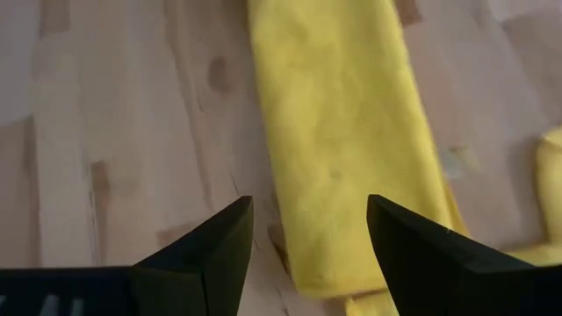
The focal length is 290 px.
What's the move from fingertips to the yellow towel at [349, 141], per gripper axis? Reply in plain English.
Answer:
Estimate: 3 centimetres right, 1 centimetre up and 6 centimetres forward.
